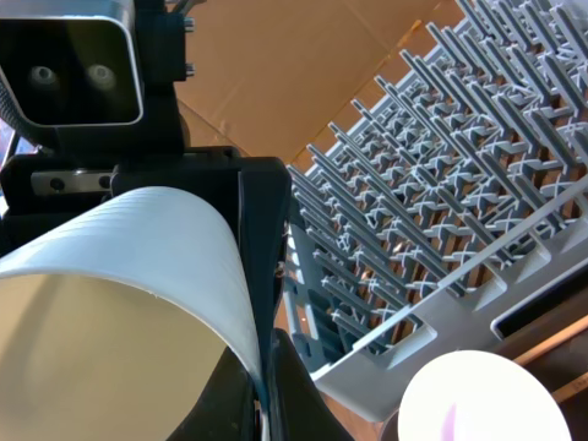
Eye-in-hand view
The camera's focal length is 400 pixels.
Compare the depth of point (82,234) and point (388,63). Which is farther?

Point (388,63).

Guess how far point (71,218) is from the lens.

Approximately 15 cm.

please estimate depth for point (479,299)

Approximately 35 cm.

